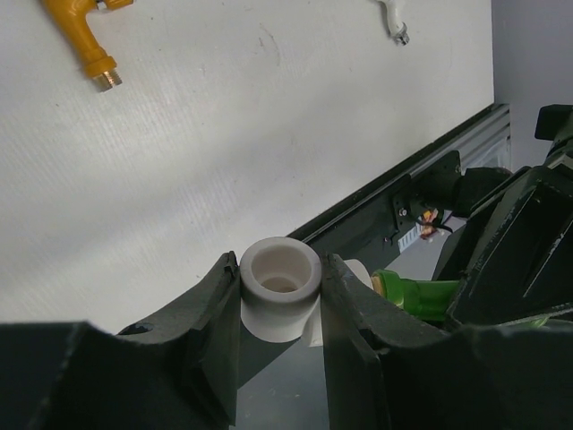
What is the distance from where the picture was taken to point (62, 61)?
0.294m

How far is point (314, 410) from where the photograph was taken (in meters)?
0.589

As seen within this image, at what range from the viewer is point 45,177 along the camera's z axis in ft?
1.003

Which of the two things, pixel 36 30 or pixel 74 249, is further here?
pixel 74 249

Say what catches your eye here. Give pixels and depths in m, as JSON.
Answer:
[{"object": "white fitting", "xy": [280, 300], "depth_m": 0.120}]

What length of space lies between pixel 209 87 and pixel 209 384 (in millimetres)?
353

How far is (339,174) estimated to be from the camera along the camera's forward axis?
0.509m

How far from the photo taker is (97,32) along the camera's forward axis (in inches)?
11.97

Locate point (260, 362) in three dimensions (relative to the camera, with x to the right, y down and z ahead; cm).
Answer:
(-4.0, 19.8, 49.1)

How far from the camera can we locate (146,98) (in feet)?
1.111

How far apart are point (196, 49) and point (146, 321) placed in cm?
34.5

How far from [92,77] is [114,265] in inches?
7.02

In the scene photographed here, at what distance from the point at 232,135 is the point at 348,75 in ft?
0.635

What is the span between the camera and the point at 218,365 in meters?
0.084

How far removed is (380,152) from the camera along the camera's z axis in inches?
21.61

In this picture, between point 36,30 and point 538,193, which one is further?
point 36,30

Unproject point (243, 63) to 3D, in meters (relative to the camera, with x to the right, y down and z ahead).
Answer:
(-0.050, -0.174, 0.388)

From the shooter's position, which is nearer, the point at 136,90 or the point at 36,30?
the point at 36,30
